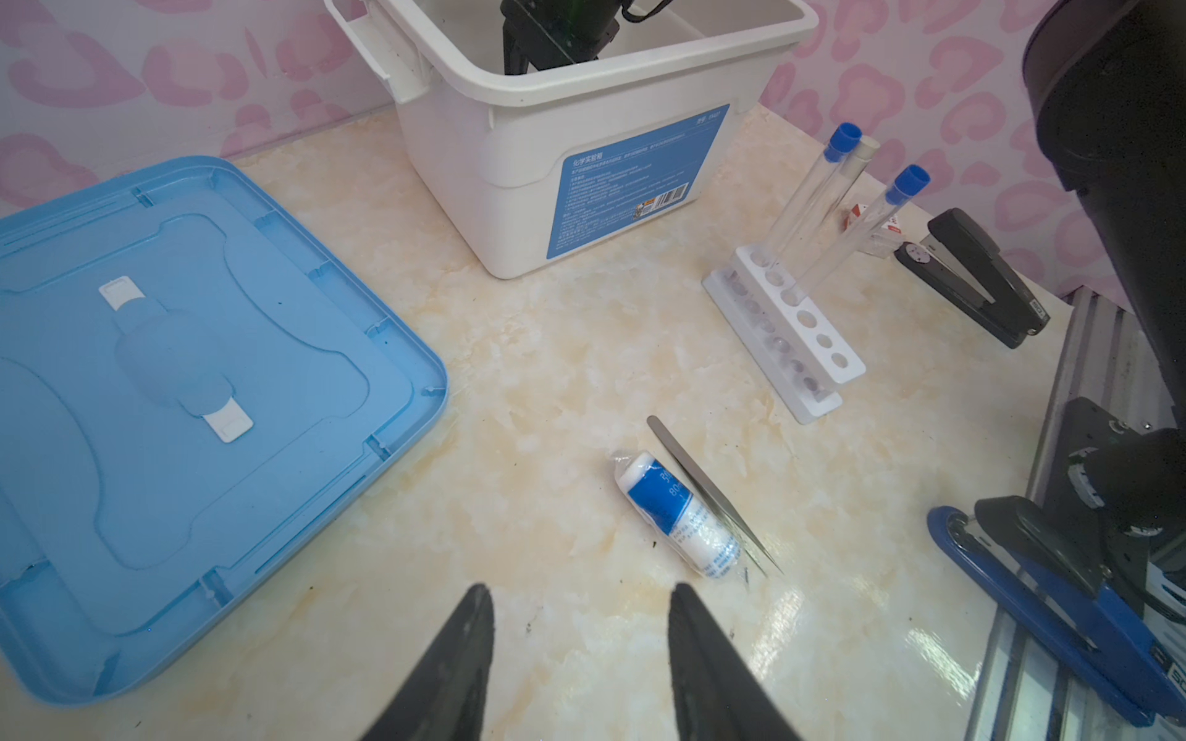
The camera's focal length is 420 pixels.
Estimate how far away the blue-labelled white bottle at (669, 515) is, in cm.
27.2
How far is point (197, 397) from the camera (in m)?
0.278
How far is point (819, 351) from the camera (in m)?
0.330
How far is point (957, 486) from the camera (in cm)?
34.9
